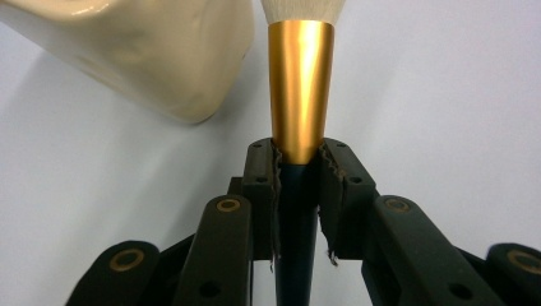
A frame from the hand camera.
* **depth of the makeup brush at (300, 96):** 7.9 cm
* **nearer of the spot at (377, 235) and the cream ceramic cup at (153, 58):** The spot at (377, 235)
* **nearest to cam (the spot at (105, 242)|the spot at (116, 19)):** The spot at (116, 19)
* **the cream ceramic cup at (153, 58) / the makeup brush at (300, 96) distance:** 5.5 cm
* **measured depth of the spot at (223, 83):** 16.0 cm
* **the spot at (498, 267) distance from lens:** 5.5 cm
